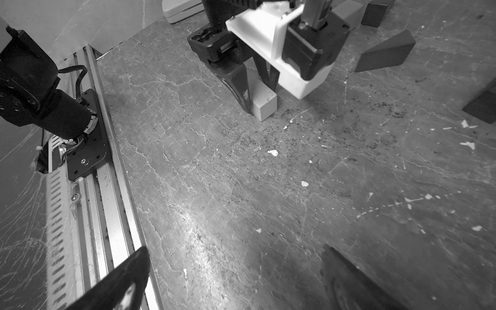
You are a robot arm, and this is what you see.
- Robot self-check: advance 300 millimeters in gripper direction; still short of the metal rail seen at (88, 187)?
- No.
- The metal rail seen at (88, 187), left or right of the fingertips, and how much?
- Left 234 millimeters.
